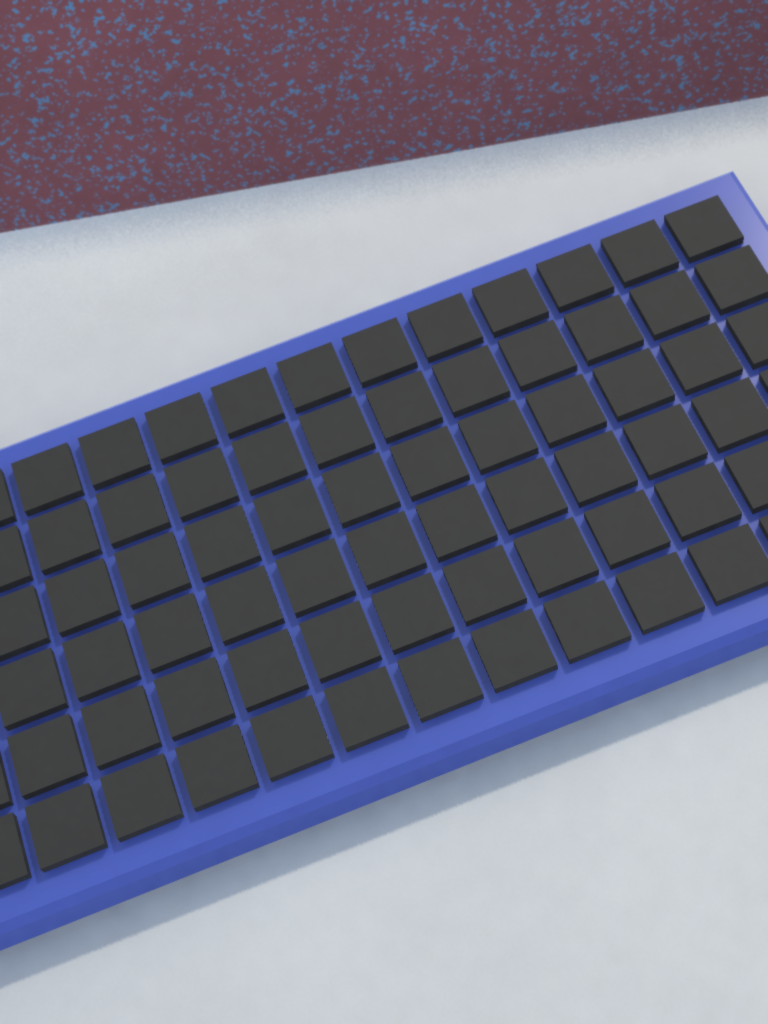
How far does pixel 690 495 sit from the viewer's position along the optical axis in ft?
1.267

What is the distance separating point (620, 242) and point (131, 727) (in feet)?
0.605

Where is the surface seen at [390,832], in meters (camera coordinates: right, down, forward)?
(0.002, 0.077, 0.373)

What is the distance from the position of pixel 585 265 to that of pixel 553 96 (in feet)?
0.735

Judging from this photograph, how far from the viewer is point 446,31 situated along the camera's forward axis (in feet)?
1.929

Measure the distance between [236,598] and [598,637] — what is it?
0.090 m

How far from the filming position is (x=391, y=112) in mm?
622

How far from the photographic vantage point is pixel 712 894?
1.168 ft

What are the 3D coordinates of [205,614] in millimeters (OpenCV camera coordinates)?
(-45, 26, 392)

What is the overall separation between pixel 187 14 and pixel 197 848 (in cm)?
33.0

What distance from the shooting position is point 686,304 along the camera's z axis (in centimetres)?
41.3

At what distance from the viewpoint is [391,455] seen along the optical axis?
40.7 centimetres

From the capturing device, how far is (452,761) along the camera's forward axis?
1.217 feet

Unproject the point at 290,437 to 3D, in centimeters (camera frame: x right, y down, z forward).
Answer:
(-2.5, -2.0, 41.0)

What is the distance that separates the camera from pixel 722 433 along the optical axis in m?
0.393

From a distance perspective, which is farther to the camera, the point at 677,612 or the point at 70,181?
the point at 70,181

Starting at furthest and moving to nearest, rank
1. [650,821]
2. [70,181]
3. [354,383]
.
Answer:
[70,181], [354,383], [650,821]

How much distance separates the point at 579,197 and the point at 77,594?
0.186m

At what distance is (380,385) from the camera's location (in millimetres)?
414

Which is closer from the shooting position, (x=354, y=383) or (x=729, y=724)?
(x=729, y=724)

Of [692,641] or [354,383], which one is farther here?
[354,383]

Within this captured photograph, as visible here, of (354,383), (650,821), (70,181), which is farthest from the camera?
(70,181)

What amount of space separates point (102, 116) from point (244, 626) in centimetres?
29.6
